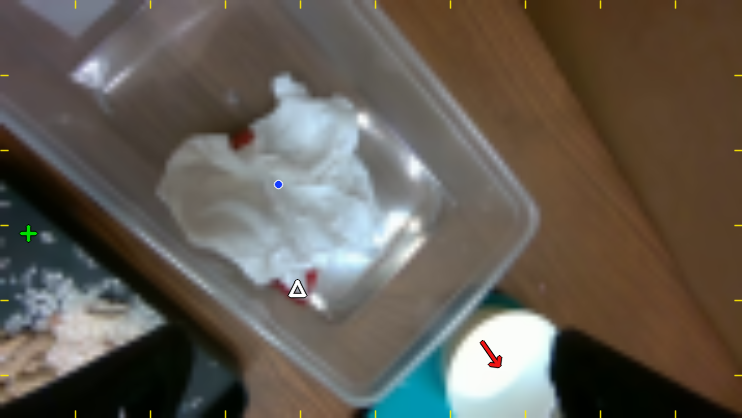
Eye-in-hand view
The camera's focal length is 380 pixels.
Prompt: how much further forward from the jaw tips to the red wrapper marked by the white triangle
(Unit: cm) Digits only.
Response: 15.2

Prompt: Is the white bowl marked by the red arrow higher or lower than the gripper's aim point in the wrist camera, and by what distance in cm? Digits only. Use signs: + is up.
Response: -22.7

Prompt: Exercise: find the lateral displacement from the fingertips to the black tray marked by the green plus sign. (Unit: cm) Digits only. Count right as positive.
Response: -25.0

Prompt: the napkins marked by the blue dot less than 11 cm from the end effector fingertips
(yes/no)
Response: no

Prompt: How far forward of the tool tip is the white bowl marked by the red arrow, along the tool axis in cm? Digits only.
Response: 19.3

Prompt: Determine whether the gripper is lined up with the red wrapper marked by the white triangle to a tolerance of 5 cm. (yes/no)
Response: no

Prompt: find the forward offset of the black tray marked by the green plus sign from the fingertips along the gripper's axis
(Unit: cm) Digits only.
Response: 16.5

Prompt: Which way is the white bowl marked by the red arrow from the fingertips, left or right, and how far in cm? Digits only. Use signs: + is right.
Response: 12.5

